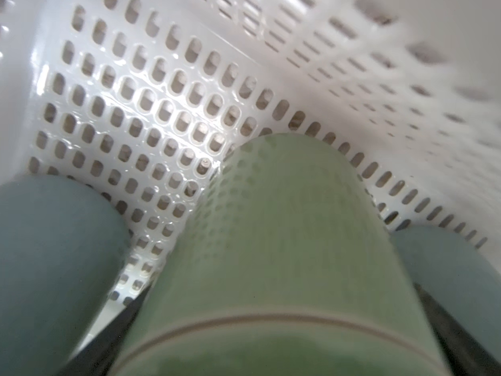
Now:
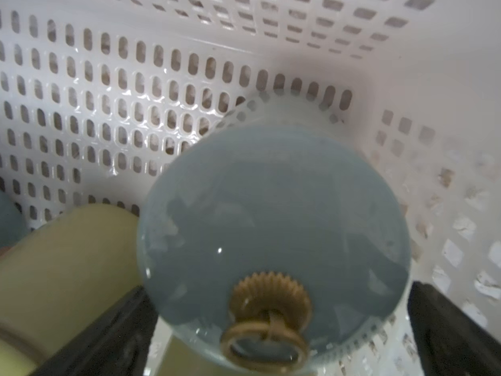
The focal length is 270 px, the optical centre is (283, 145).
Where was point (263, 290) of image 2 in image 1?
out of view
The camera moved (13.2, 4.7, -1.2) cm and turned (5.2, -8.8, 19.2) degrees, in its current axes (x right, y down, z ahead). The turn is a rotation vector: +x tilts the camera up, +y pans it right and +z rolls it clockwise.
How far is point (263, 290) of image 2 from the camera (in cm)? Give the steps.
Same point in image 1: out of view, so can't triangulate
Estimated depth ~ 6.8 cm
